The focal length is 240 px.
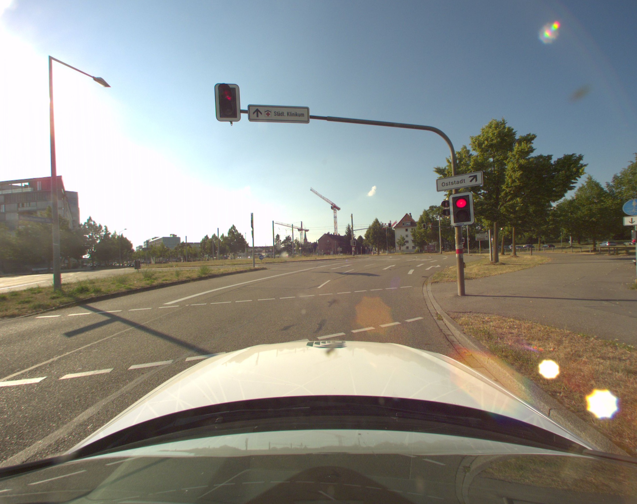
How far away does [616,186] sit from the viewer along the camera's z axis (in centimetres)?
1897

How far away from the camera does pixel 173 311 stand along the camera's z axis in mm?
6496

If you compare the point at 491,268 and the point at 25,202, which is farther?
the point at 25,202

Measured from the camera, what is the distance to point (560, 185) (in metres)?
12.7

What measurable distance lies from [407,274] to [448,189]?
296 inches

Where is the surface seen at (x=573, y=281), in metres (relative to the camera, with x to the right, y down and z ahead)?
(9.20, 1.10, 8.74)

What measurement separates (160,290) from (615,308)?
1445 centimetres

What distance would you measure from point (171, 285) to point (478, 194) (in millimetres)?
19314

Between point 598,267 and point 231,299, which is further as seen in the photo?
point 598,267

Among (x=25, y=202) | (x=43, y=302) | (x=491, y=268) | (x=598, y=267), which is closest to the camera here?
(x=43, y=302)

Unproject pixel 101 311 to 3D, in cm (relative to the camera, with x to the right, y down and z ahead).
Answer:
(-622, 169, 670)

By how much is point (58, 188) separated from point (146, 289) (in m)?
5.31

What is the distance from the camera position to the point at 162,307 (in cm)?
688

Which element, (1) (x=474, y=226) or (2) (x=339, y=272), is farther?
(1) (x=474, y=226)

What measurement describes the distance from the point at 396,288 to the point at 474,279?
4.09 meters

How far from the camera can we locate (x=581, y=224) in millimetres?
27583

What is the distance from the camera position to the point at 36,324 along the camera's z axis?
5544mm

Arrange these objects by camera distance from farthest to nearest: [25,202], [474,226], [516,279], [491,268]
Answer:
[25,202], [474,226], [491,268], [516,279]

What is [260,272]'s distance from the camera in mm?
19078

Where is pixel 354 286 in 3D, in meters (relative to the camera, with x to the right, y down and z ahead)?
(1.38, 1.52, 10.33)

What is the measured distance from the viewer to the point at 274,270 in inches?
794

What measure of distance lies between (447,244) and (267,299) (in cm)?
7926

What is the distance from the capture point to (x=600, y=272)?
10.1 m
